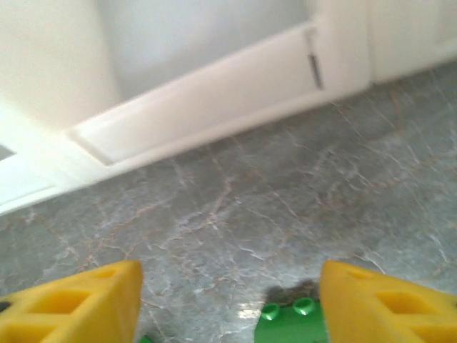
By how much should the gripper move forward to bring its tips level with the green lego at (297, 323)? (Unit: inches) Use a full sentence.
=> Ignoring sideways offset, the green lego at (297, 323) is ahead of the fingertips along the gripper's pointing direction by 0.4 in.
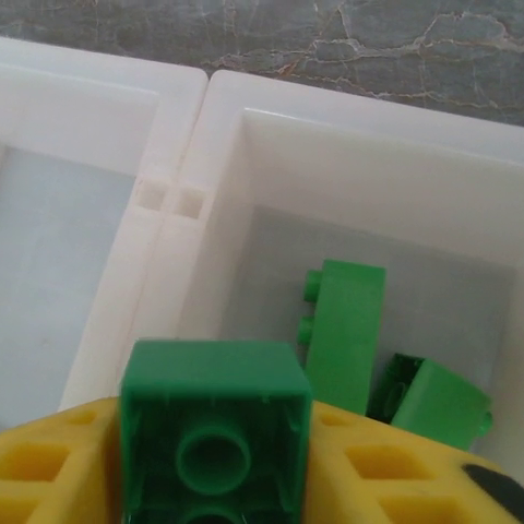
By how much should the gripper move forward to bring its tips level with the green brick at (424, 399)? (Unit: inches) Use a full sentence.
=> Ignoring sideways offset, the green brick at (424, 399) is ahead of the fingertips along the gripper's pointing direction by 1.1 in.
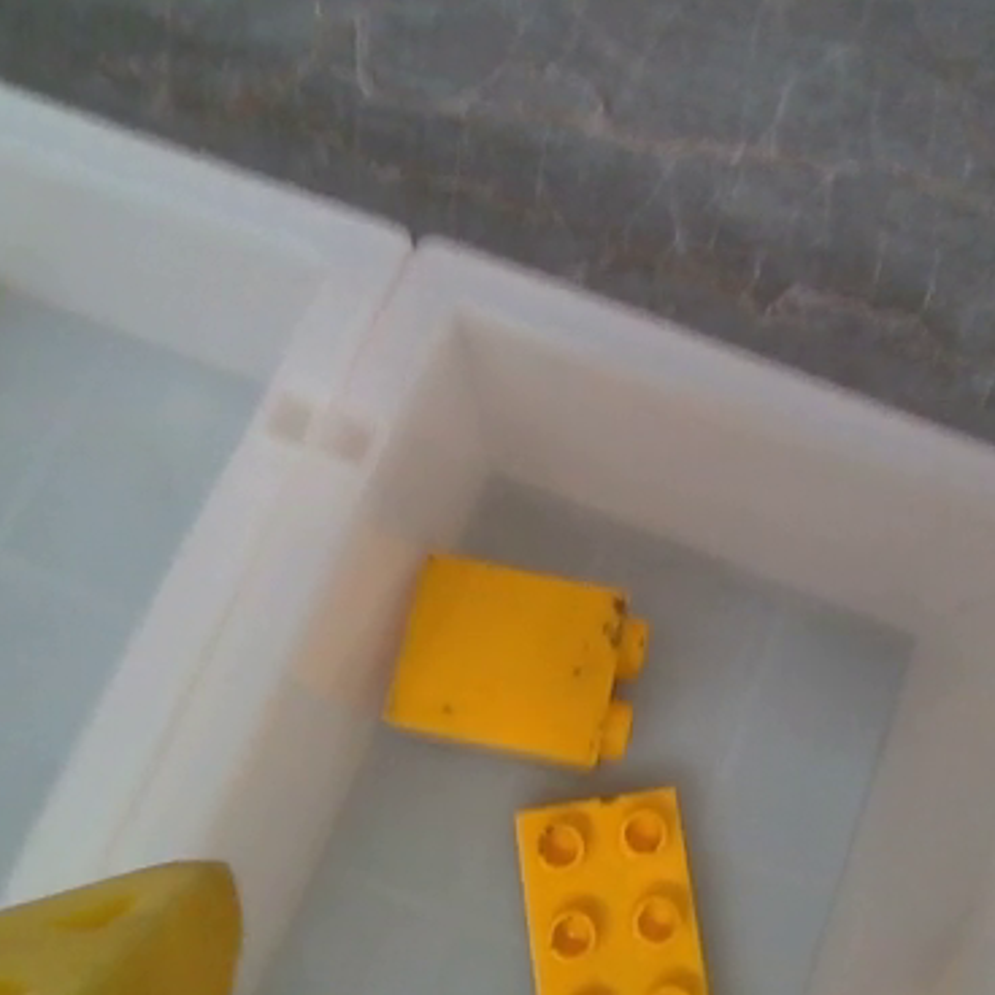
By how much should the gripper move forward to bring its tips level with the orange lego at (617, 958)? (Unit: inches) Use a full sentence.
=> Ignoring sideways offset, the orange lego at (617, 958) is ahead of the fingertips along the gripper's pointing direction by 2.9 in.
